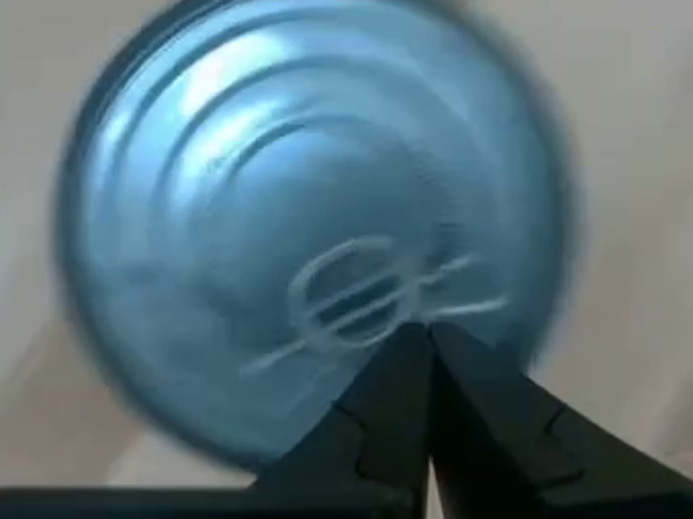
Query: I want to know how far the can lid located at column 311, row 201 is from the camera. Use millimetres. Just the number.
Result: 122
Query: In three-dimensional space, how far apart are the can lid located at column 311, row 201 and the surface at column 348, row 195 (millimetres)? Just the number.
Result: 7
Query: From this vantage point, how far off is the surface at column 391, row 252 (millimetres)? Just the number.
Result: 125
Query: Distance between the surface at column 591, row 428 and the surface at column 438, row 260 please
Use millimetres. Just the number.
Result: 62
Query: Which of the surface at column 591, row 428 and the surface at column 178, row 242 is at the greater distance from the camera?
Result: surface at column 178, row 242
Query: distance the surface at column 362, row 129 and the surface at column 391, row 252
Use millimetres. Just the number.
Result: 24
